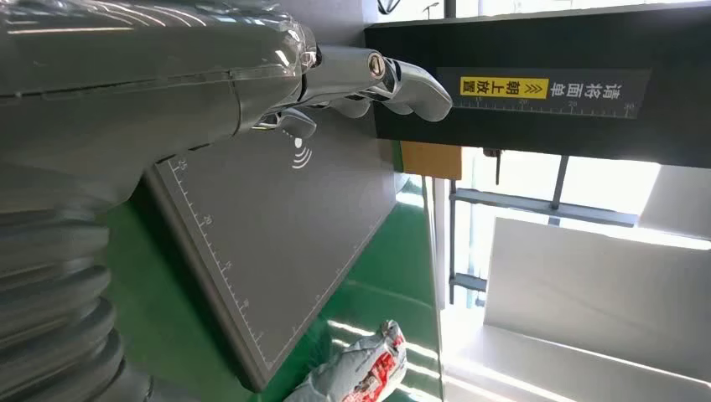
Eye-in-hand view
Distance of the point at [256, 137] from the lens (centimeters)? ~30.2 cm.
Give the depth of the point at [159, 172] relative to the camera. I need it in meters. ~0.228 m.
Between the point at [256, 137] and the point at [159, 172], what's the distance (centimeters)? ~9.2 cm.
